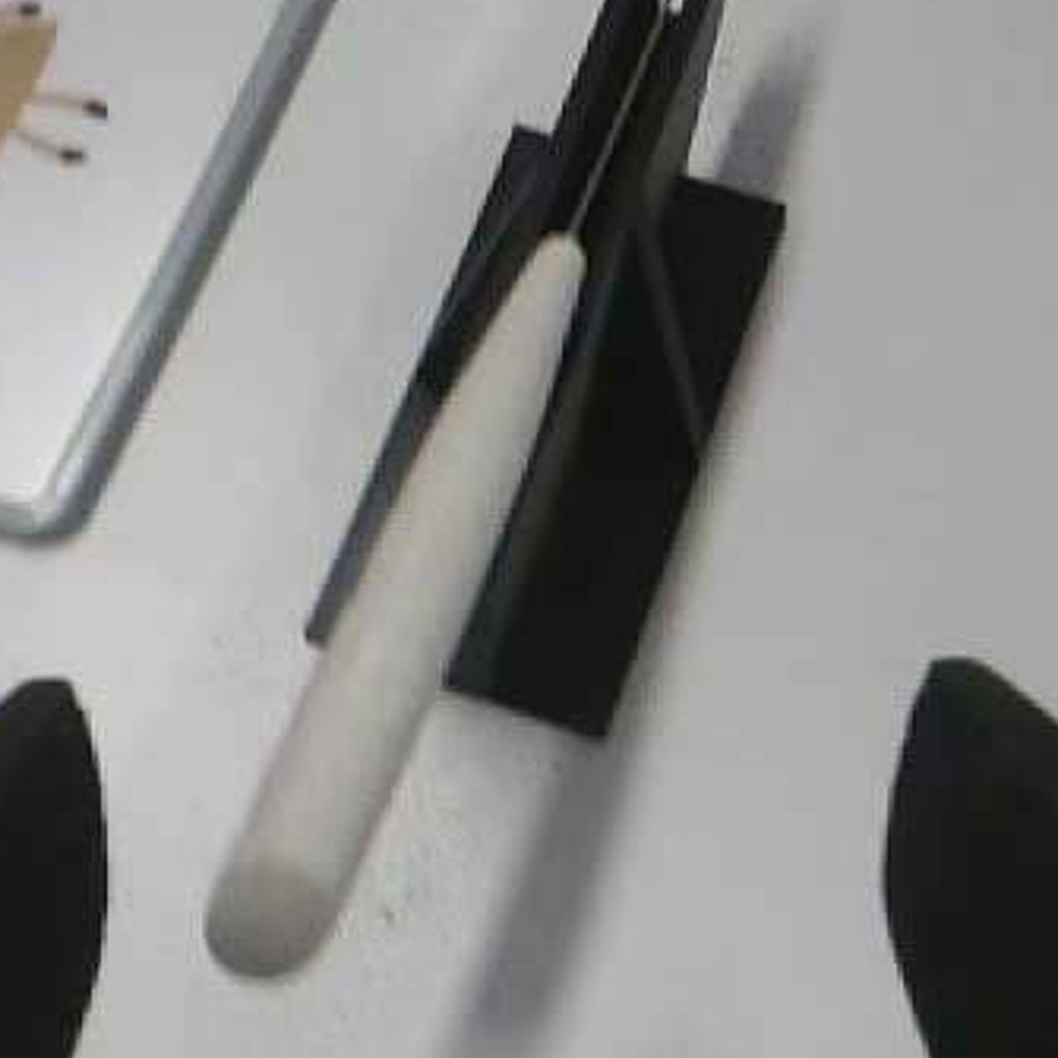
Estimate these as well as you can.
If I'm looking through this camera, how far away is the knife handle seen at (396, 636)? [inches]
9.3 inches.
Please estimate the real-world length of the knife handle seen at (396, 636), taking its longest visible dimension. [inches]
5.1 inches.
